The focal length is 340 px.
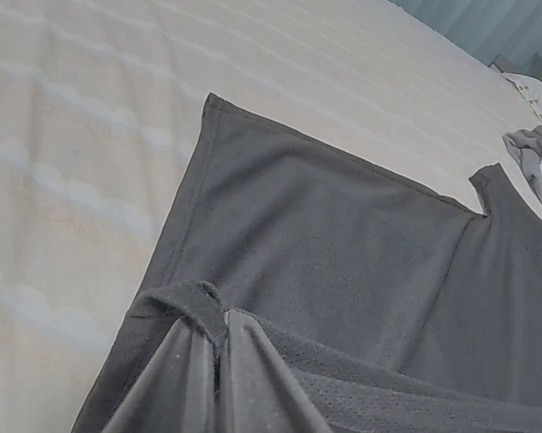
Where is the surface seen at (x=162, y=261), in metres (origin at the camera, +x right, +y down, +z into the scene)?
(-0.065, 0.029, 0.204)

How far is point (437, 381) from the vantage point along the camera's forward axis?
256 mm

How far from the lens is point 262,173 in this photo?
0.283m

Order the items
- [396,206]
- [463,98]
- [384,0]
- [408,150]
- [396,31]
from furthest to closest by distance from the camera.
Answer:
1. [384,0]
2. [396,31]
3. [463,98]
4. [408,150]
5. [396,206]

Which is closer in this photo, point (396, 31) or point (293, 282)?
point (293, 282)

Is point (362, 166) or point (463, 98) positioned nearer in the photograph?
point (362, 166)

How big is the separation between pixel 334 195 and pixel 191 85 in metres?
0.171

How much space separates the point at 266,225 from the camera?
257 mm

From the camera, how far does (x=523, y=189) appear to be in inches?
23.30

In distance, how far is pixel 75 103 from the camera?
23.0cm

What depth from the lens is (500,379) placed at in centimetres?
28.9

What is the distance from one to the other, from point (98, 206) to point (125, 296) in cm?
6.1

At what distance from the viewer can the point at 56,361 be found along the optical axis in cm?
15.1

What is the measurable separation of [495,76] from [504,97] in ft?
0.880

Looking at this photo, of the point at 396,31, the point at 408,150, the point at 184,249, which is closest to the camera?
the point at 184,249

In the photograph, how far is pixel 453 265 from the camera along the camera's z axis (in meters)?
0.343

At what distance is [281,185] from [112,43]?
21.7 cm

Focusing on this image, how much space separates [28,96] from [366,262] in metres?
0.300

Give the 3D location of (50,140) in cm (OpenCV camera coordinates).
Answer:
(-15.3, -4.9, 20.5)

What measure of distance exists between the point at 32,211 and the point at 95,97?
0.116 meters

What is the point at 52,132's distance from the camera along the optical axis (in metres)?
0.209

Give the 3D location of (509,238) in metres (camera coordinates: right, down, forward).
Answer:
(0.331, 0.043, 0.442)

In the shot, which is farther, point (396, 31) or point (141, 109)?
point (396, 31)
